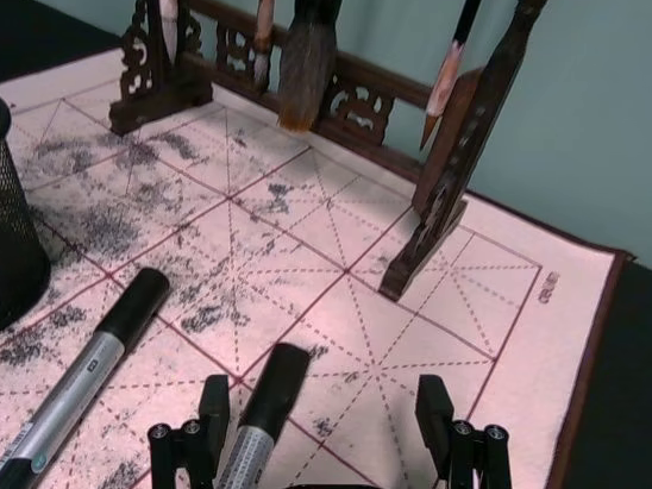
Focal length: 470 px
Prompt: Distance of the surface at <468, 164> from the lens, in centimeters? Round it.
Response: approx. 26 cm

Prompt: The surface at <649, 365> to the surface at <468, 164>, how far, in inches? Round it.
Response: approx. 6 in

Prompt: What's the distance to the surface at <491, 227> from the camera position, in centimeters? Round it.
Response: approx. 35 cm

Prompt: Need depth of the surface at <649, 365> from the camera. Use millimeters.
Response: approx. 270 mm

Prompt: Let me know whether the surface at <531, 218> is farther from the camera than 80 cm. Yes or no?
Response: no

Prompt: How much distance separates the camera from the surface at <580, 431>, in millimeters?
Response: approx. 233 mm

